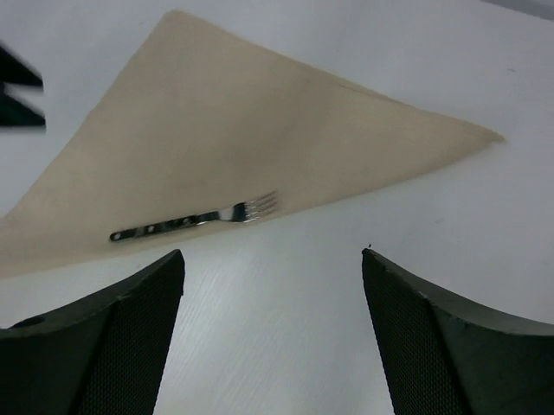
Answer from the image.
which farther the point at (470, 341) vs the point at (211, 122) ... point at (211, 122)
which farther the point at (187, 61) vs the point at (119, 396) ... point at (187, 61)
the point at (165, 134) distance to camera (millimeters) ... 442
